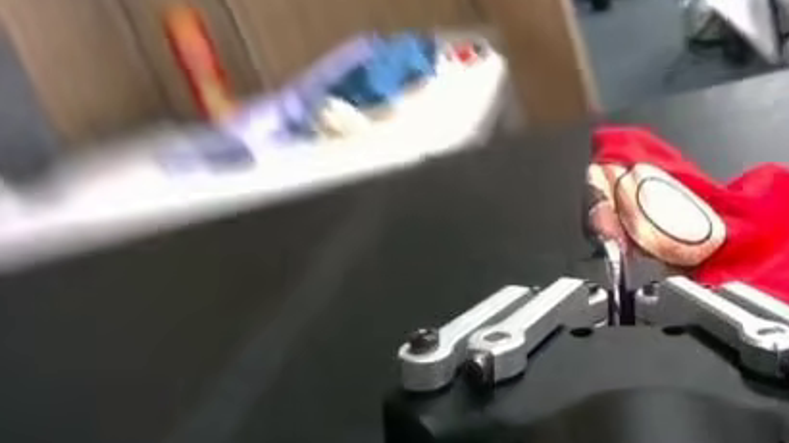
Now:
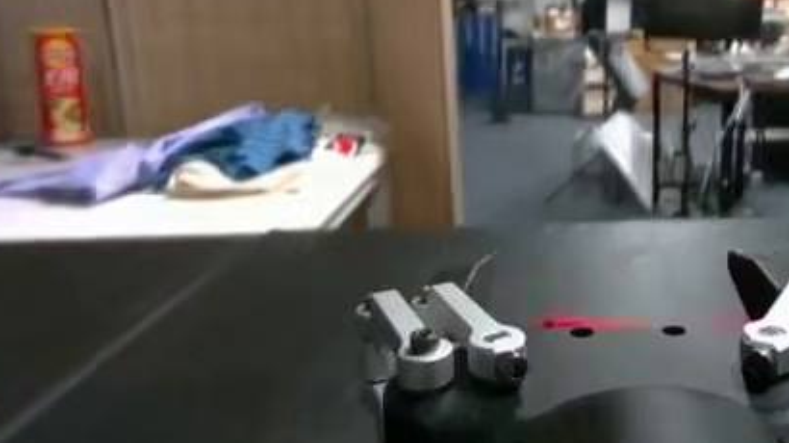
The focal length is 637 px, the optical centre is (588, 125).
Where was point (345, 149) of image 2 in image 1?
[465, 58]
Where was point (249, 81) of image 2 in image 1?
[358, 15]
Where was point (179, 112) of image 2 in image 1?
[301, 56]
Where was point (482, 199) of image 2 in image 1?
[607, 83]
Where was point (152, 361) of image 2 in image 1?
[342, 302]
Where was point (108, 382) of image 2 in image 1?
[307, 329]
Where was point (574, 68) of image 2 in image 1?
out of view
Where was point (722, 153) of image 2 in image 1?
out of view
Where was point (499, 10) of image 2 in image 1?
out of view
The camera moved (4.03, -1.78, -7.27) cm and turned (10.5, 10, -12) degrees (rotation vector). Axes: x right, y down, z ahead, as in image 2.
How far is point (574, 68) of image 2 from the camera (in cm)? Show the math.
Match in image 1: out of view, so can't triangulate
Depth ≈ 595.0 cm
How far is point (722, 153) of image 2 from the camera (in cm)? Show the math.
Match in image 1: out of view, so can't triangulate
Depth ≈ 233.9 cm
